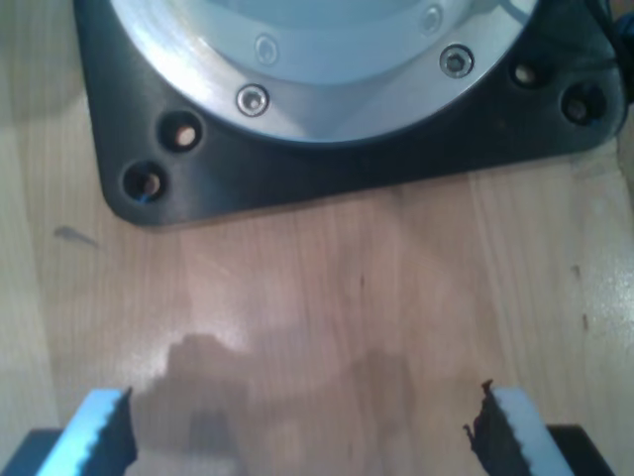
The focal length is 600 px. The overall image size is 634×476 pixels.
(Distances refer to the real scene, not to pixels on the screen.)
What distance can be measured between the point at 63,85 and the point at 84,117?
0.037 ft

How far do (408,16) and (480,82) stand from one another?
0.214ft

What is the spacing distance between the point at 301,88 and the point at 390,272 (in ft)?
0.199

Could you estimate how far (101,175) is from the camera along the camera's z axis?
0.171m

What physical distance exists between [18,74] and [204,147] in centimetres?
6.0

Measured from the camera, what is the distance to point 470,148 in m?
0.171

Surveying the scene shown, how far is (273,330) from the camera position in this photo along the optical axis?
173mm

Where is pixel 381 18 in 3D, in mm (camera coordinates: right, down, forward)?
(11, -37, 101)

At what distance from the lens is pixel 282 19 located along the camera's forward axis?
0.103 m

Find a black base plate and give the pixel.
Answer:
(298,170)

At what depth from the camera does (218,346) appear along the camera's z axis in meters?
0.174

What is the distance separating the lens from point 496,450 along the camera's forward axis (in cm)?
11.5

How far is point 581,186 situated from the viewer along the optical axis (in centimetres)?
17.4

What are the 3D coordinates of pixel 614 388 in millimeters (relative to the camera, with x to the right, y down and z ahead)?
(83, 41, 171)

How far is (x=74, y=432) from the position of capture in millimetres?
110
